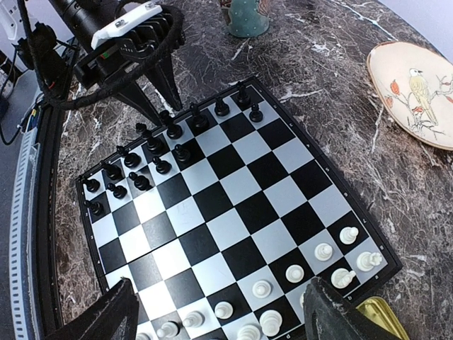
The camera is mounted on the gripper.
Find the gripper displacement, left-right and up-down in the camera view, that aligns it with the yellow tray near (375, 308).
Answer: 5.8 inches right, then 4.1 inches down.
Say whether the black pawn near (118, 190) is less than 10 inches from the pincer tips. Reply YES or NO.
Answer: YES.
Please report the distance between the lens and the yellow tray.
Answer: 6.8 inches.
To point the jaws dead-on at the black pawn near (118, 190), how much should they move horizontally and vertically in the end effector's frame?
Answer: 4.6 inches left, then 1.8 inches down.
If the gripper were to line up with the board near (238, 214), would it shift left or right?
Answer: Right.
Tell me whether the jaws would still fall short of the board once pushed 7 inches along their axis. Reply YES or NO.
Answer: NO.
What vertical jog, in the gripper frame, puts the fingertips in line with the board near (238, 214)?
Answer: 1.9 inches down.
